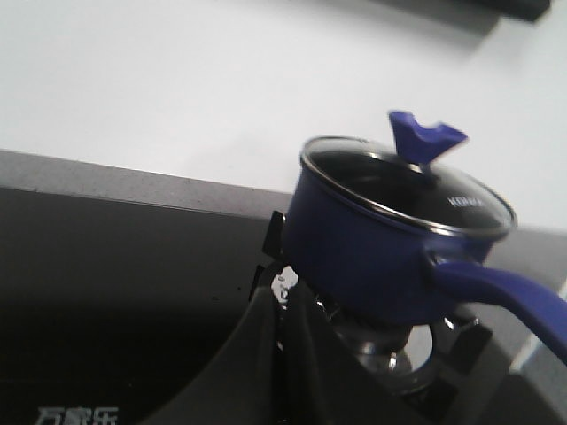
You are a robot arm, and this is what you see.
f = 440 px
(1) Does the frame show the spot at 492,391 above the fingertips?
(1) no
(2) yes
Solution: 1
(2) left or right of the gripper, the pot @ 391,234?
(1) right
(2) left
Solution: 1
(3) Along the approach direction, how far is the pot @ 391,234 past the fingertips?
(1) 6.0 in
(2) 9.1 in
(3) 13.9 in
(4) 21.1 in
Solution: 1
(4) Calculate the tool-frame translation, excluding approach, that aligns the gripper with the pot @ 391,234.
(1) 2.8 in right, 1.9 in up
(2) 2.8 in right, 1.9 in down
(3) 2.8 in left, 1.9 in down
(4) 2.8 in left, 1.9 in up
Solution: 2
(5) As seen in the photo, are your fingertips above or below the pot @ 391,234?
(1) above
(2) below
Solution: 2
